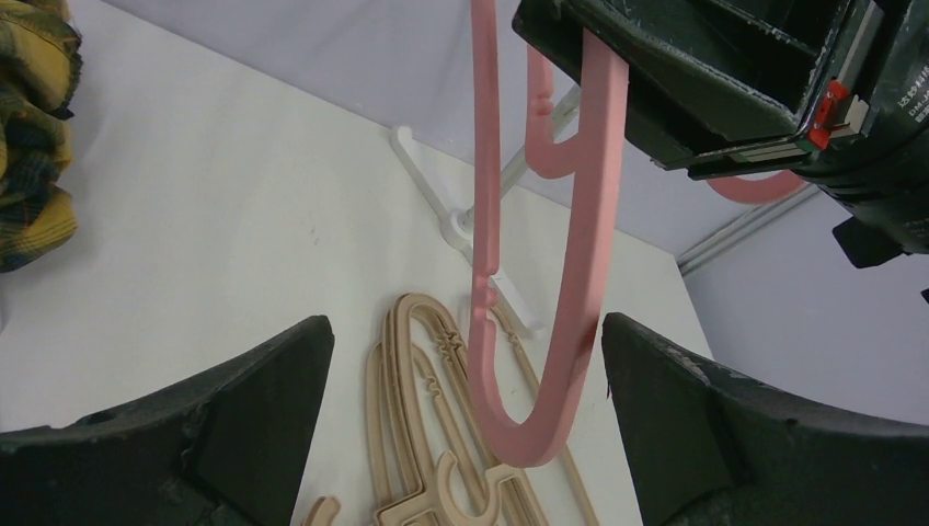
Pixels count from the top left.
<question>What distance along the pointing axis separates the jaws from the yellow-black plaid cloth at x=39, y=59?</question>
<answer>About 259 millimetres.</answer>
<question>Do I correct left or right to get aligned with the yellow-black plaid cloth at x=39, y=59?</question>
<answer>Left.</answer>
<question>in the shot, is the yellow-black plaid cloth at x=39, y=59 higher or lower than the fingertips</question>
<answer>Higher.</answer>
